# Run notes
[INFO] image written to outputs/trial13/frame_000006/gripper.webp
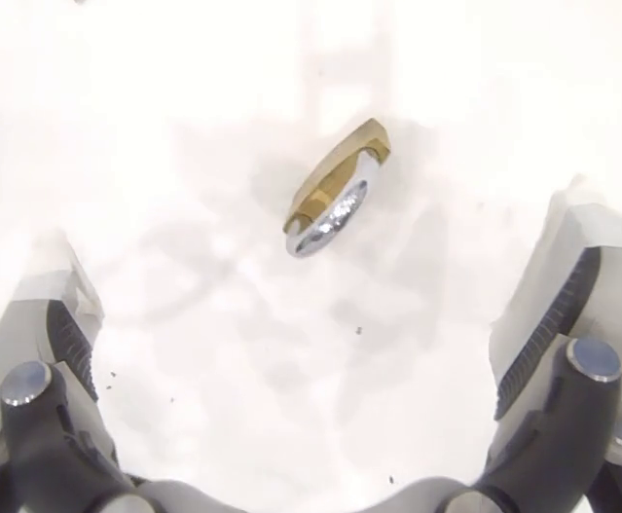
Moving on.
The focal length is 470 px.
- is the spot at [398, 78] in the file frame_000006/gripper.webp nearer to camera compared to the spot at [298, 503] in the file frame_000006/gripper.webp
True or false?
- True
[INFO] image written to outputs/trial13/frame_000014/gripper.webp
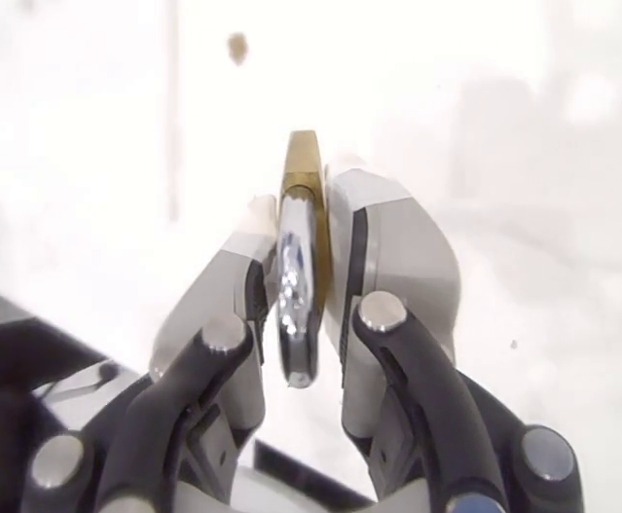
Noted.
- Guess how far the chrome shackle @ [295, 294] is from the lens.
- 0.096 metres
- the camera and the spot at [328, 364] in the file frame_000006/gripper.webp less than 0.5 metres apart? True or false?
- True
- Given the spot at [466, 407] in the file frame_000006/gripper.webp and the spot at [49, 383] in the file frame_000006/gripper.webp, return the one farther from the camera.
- The spot at [466, 407] in the file frame_000006/gripper.webp
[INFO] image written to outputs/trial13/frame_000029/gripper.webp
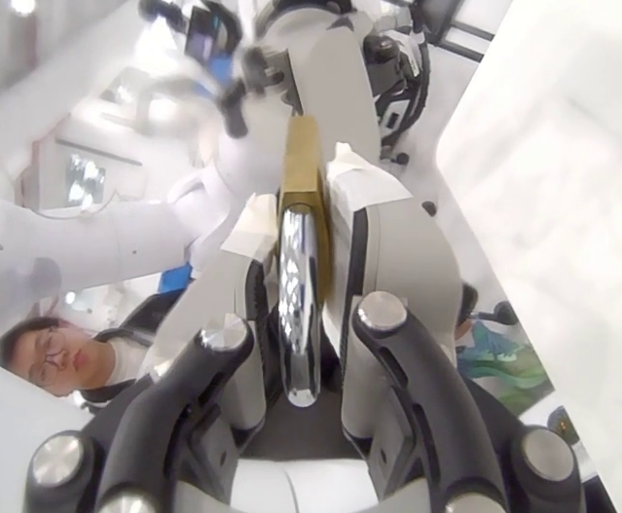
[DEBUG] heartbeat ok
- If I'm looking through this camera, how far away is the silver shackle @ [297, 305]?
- 0.096 metres
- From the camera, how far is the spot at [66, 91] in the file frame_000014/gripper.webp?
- 0.270 metres
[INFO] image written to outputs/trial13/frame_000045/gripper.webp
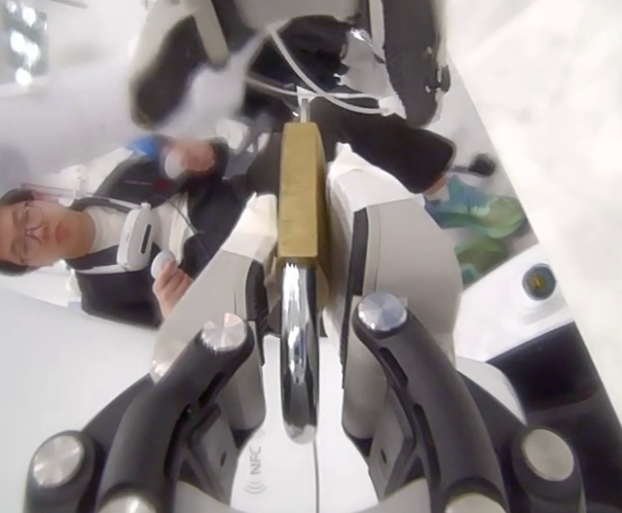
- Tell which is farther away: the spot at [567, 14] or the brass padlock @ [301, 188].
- The spot at [567, 14]
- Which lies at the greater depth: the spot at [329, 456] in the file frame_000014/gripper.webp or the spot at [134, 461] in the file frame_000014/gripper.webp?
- The spot at [329, 456] in the file frame_000014/gripper.webp
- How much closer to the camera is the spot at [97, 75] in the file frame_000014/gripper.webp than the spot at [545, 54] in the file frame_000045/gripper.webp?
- 0.080 metres
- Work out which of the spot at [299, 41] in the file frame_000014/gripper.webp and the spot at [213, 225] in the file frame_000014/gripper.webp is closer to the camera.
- The spot at [299, 41] in the file frame_000014/gripper.webp
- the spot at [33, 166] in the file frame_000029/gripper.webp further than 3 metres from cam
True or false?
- True
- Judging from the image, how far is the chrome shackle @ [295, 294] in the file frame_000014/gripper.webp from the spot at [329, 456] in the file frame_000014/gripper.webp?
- 0.226 metres
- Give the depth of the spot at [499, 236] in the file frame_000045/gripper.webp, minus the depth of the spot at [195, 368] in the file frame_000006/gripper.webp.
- 0.853 metres
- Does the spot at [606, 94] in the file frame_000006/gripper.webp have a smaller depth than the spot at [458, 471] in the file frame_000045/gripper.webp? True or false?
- False
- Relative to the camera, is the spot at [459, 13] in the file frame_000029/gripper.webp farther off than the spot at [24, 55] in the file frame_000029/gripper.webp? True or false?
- False
